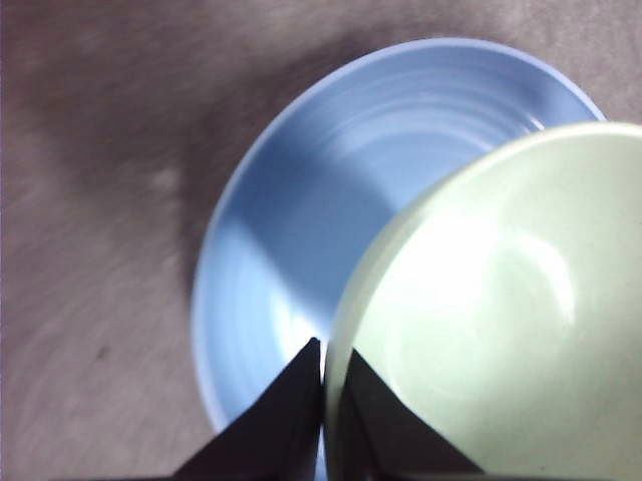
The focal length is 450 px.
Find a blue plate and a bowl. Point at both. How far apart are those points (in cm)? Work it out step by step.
Blue plate: at (408, 112), depth ≈ 18.7 cm
Bowl: at (492, 305), depth ≈ 16.1 cm
Gap in the image plane ≈ 7.9 cm
Depth gap = 18.7 - 16.1 = 2.6 cm
Total distance = √(gap in the image plane² + depth gap²) = √(7.9² + 2.6²) = 8.3 cm
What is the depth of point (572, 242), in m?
0.155
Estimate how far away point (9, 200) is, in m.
0.160
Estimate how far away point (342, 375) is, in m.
0.099
